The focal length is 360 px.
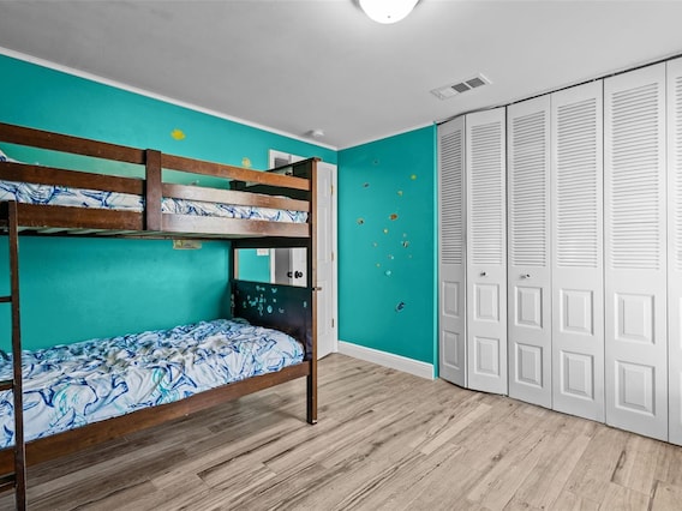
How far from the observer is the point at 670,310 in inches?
92.0

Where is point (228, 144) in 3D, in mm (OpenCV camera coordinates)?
(-1042, -1029, 3337)

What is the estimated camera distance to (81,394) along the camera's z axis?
1.61 meters

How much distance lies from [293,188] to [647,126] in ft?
7.97

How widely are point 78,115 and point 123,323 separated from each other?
4.99ft

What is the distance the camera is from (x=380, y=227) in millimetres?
3954

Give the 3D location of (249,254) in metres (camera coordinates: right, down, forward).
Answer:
(-0.90, -0.01, 3.52)

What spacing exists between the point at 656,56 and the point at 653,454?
2.47 m

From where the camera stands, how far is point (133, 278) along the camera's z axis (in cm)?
278

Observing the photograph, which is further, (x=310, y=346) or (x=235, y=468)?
(x=310, y=346)

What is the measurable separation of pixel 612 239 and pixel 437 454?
1.89 meters

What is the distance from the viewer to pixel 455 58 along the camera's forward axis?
2327 millimetres

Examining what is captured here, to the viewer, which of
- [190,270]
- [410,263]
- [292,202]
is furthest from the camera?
[410,263]

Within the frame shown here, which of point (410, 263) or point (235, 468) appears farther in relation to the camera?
point (410, 263)

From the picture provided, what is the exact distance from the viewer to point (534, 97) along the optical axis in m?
2.90

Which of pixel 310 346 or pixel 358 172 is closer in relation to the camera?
pixel 310 346

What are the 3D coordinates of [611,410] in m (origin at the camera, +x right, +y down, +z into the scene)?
(1.89, 1.08, 2.55)

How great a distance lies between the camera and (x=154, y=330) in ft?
9.37

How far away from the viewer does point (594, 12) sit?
1884 millimetres

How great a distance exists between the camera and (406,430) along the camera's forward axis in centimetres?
248

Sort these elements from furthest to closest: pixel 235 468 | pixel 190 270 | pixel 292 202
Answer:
pixel 190 270 > pixel 292 202 > pixel 235 468

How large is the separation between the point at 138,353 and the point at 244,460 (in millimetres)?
918

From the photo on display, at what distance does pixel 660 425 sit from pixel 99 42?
13.9 feet
